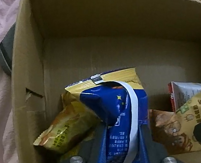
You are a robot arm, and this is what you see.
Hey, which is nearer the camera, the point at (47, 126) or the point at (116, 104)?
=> the point at (116, 104)
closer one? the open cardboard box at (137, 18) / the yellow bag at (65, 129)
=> the yellow bag
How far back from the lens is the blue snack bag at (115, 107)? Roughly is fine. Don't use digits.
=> eleven centimetres
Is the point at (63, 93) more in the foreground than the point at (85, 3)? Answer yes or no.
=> no
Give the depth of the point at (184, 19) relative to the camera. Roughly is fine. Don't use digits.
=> eighteen centimetres
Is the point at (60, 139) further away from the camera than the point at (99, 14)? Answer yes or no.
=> no
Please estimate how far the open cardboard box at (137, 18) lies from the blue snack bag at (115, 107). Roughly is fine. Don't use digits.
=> twelve centimetres
